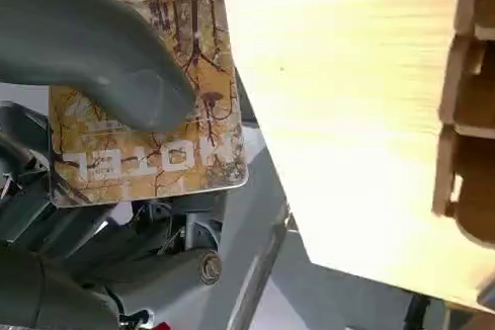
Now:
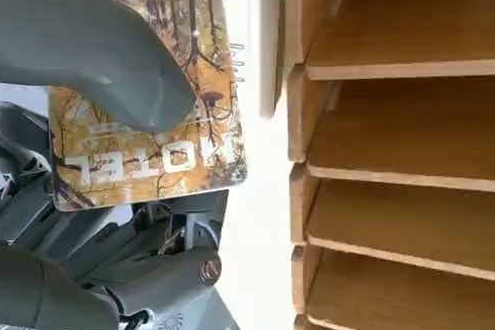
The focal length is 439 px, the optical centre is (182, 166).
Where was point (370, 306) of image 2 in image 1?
out of view
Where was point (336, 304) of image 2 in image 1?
out of view
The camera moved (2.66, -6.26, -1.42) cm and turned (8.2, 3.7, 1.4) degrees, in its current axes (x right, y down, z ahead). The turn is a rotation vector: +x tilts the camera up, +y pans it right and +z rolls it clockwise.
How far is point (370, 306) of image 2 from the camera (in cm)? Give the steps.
Match in image 1: out of view, so can't triangulate
Depth ≈ 12.3 cm
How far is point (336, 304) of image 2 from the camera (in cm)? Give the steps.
Match in image 1: out of view, so can't triangulate
Depth ≈ 12.7 cm
